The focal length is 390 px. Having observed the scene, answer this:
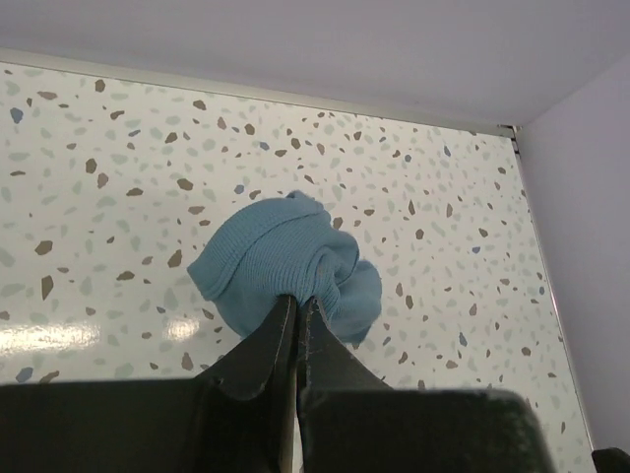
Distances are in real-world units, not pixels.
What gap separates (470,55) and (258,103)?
0.33 metres

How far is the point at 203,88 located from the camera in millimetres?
559

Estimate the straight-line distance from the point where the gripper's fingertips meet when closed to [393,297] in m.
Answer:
0.43

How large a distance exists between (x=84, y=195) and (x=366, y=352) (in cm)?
40.9

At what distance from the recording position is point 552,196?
72.9cm

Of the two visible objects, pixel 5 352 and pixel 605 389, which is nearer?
pixel 5 352

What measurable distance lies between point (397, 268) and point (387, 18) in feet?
1.13

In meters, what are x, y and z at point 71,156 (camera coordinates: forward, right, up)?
(0.467, -0.308, 0.103)

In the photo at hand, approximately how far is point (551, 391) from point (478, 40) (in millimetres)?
552

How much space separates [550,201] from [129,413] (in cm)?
84.2

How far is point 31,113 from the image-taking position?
46.6 centimetres

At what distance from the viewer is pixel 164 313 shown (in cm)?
44.9

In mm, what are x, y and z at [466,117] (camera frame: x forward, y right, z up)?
(731, 277, 233)

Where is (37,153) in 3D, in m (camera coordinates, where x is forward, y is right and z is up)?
(0.455, -0.340, 0.104)

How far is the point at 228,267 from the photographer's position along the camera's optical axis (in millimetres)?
145

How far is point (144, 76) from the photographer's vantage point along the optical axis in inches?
20.98

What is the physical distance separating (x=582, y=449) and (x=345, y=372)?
2.364 ft

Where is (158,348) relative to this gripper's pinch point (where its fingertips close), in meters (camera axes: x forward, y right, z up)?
(0.288, -0.178, -0.100)

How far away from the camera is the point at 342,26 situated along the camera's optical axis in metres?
0.51

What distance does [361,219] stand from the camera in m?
0.58

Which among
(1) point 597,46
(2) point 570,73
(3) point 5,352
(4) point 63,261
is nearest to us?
(3) point 5,352

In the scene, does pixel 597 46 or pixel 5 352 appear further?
pixel 597 46

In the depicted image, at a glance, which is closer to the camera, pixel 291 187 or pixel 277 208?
pixel 277 208

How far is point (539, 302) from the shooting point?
65.5 cm

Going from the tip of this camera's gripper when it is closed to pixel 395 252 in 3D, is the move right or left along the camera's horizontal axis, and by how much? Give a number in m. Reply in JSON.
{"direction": "right", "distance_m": 0.120}

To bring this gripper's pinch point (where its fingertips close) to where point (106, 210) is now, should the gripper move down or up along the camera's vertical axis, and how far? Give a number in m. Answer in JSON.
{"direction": "up", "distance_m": 0.060}

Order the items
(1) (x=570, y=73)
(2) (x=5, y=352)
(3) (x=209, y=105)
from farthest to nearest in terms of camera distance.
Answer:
1. (1) (x=570, y=73)
2. (3) (x=209, y=105)
3. (2) (x=5, y=352)
